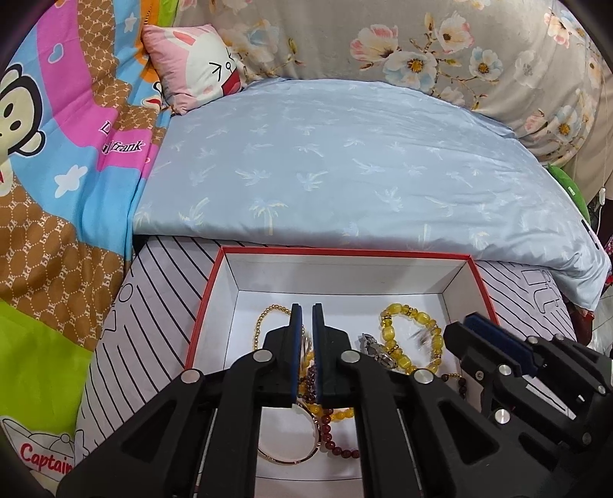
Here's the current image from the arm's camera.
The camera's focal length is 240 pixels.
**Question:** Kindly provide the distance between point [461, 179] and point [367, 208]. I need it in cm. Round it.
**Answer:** Best guess: 23 cm.

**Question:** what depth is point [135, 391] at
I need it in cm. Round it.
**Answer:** Its depth is about 15 cm.

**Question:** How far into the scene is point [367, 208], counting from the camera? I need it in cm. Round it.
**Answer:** Looks like 27 cm.

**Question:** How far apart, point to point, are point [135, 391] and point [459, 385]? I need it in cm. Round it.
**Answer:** About 30 cm.

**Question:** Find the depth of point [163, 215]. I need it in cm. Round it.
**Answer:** 25 cm.

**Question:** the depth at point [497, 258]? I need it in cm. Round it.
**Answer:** The depth is 25 cm.

